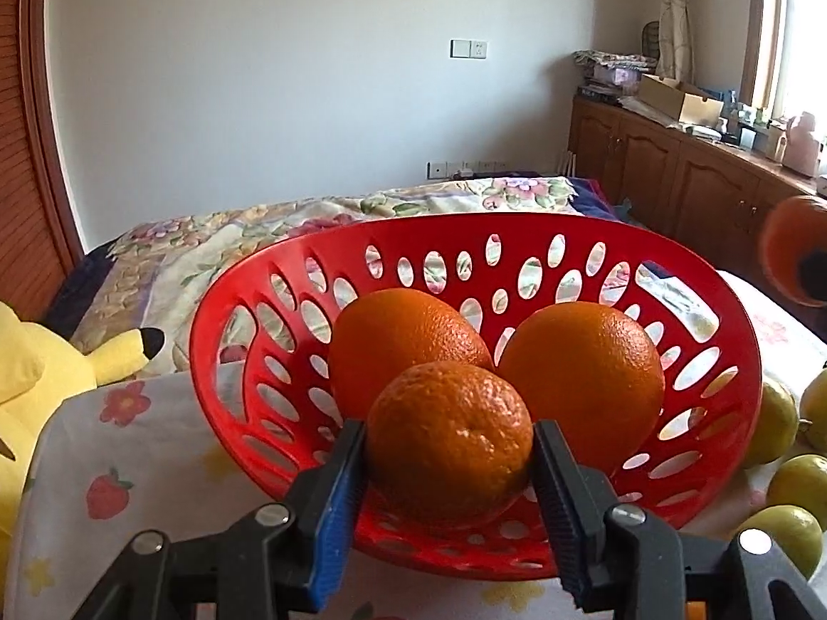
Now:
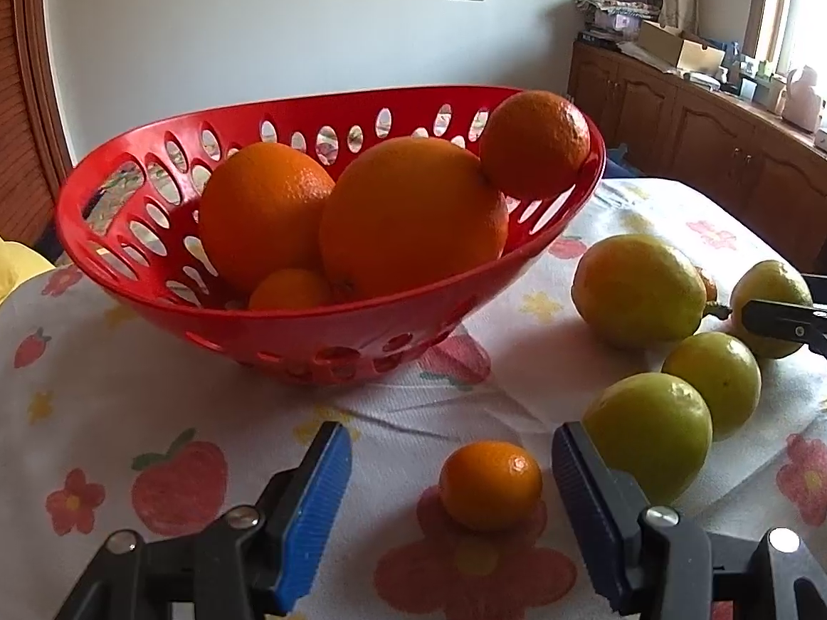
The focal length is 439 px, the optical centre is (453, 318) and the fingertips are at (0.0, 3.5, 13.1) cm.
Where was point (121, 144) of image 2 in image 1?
[227, 283]
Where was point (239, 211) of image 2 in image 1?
[382, 366]
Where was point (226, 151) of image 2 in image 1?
[332, 282]
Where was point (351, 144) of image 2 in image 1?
[461, 271]
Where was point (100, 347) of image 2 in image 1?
[204, 505]
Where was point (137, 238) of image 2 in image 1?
[269, 406]
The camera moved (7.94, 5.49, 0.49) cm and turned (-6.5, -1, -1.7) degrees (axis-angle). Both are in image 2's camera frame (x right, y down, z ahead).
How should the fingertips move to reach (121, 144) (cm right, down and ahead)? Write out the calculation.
Same point in image 1: (227, 283)
Lens distortion: too large to triangulate
Estimated depth ≈ 16.7 cm
Right of the camera ≈ -17.5 cm
Down from the camera ≈ -9.2 cm
Offset = (right, down, depth) - fingertips = (-17.5, -9.2, 16.7) - (0.0, 3.5, 13.1) = (-17.5, -12.7, 3.6) cm
Would closing now pinch that exact spot? no
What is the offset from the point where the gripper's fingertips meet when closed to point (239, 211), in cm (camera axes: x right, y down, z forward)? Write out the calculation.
Same point in image 1: (382, 366)
Lens distortion: too large to triangulate
Estimated depth ≈ 18.2 cm
Right of the camera ≈ -9.9 cm
Down from the camera ≈ -5.0 cm
Offset = (right, down, depth) - fingertips = (-9.9, -5.0, 18.2) - (0.0, 3.5, 13.1) = (-9.9, -8.5, 5.1) cm
Would closing now pinch that exact spot? no
